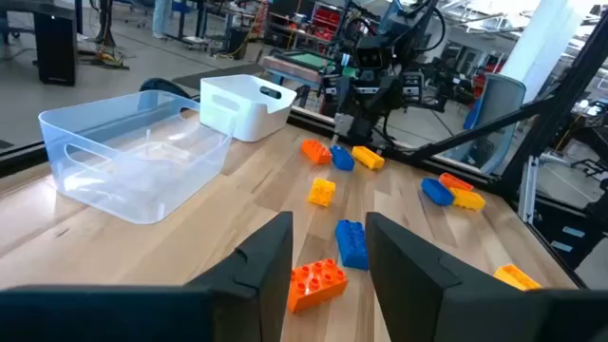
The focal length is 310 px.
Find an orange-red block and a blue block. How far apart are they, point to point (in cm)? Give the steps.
Orange-red block: at (316, 281), depth ≈ 28.4 cm
Blue block: at (351, 241), depth ≈ 35.6 cm
Difference across the image ≈ 4.8 cm
Depth difference = 35.6 - 28.4 = 7.2 cm
Straight-line distance = √(difference across the image² + depth difference²) = √(4.8² + 7.2²) = 8.7 cm
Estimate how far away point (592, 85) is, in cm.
61.8
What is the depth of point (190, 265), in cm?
28.1
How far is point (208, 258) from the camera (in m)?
0.29
